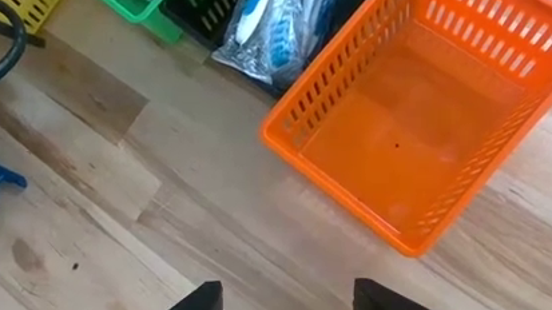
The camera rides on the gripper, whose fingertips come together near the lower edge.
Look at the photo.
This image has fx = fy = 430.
* **the orange tray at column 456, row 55 lateral offset from jaws (mm; use signs: + is right):** 122
* **the orange tray forward separation from fingertips along the gripper's pointing direction (mm):** 208
